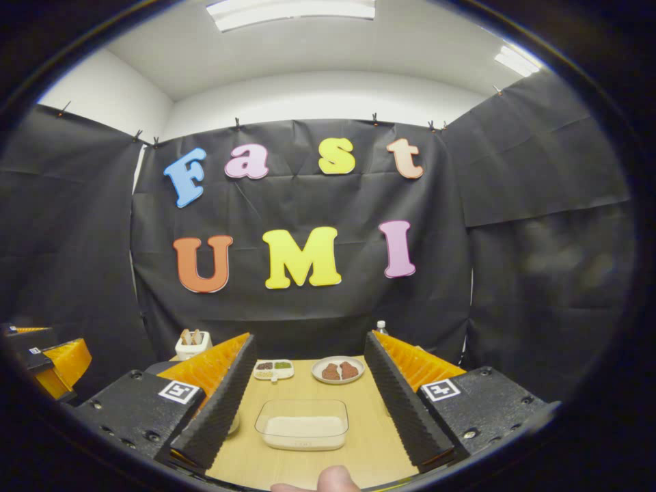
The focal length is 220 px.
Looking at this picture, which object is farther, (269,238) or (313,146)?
(313,146)

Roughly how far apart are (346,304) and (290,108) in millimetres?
1688

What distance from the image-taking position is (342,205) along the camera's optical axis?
3.577 ft

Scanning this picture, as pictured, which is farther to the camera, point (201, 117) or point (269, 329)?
point (201, 117)

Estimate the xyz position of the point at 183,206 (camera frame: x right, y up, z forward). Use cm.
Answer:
(-72.7, 23.8, 92.0)

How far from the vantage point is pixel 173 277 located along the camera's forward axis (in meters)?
0.86

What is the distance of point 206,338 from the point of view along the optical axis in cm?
67.8

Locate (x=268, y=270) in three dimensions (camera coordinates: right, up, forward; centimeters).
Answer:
(-27.3, -12.8, 98.4)

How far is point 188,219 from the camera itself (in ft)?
3.07

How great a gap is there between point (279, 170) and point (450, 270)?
3.595 feet

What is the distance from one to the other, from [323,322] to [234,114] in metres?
1.87

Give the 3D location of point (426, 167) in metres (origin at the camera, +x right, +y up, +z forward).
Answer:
(0.613, 0.543, 1.163)

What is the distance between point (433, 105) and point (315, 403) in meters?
2.62

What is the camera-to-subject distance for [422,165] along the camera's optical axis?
1175mm

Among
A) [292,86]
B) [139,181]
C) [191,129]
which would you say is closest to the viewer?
[139,181]

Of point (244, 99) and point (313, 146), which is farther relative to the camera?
point (244, 99)

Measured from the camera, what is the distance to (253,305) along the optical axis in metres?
0.94

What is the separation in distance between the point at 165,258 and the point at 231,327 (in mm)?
510

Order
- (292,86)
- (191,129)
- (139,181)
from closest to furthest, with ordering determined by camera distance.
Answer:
(139,181) < (191,129) < (292,86)

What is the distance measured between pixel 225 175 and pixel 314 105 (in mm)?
1097

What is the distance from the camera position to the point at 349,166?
112.8 centimetres

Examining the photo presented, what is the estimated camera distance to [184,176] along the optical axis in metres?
0.93

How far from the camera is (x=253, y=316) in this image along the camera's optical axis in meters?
0.93
